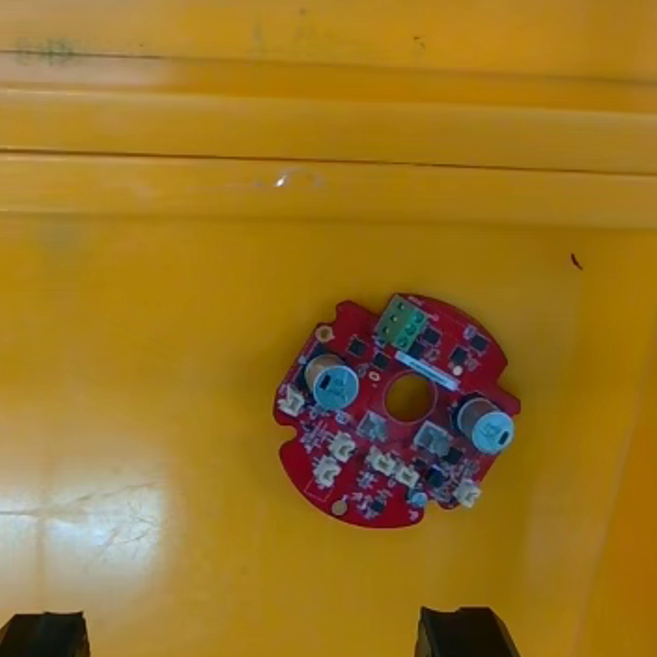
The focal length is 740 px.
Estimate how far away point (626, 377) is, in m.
0.289
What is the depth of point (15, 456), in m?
0.279
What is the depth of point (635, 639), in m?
0.296
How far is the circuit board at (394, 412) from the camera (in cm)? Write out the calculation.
Real size ≈ 9.2 cm
Edge pixels: (334, 516), (456, 308)
Size in pixels = √((456 - 334)² + (516 - 308)²) = 241 px
Distance from the camera = focal length × real size / size in pixels = 740 × 9.2 / 241 = 28.2 cm
